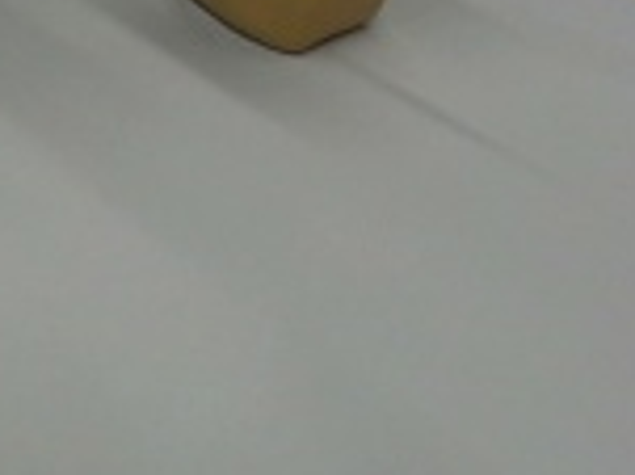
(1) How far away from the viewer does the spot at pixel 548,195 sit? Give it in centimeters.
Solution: 30.0 cm.
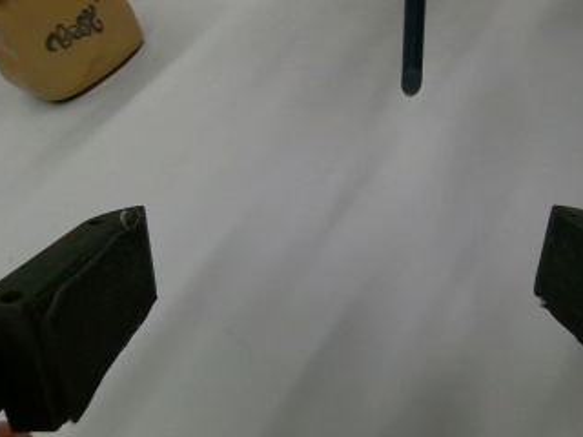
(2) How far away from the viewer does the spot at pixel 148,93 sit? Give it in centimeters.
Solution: 23.1 cm.
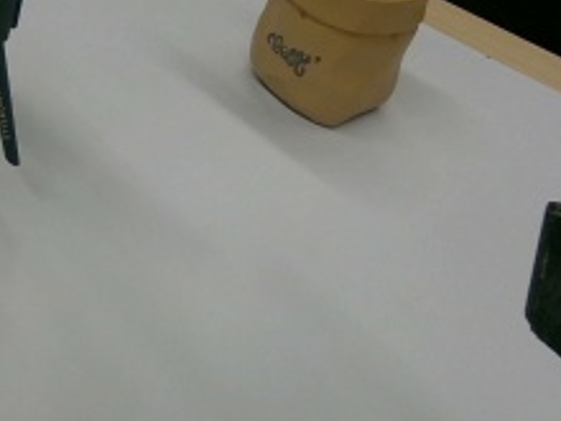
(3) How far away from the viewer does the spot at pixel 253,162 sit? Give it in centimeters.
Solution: 27.7 cm.
